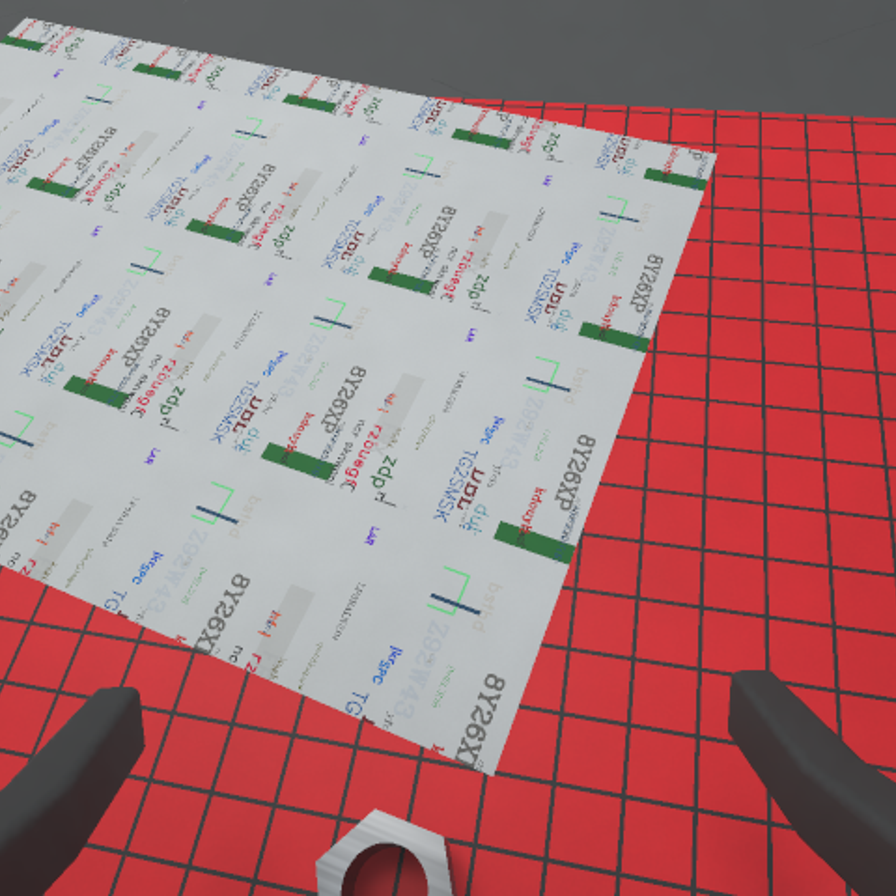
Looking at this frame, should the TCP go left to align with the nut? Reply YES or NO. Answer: YES
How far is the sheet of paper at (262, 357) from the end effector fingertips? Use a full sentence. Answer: The gap between the jaw tips and the sheet of paper is about 0.140 m.
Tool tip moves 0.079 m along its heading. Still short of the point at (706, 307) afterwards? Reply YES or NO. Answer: YES
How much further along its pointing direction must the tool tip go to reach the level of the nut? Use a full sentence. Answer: Along the gripper's pointing direction, the nut lies ahead of the fingertips by 0.020 m.
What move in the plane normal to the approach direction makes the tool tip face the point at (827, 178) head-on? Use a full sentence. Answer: The end effector points straight at the point at (827, 178) after shifting 0.128 m right and 0.102 m up.
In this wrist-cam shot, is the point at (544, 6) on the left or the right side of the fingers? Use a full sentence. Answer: The point at (544, 6) is positioned to the gripper's right.
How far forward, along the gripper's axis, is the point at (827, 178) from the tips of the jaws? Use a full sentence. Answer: Moving straight along its axis, the tool tip reaches the level of the point at (827, 178) after 0.147 m.
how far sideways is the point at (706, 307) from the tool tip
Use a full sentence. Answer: The horizontal offset in the image from the tool tip to the point at (706, 307) is 0.081 m right.
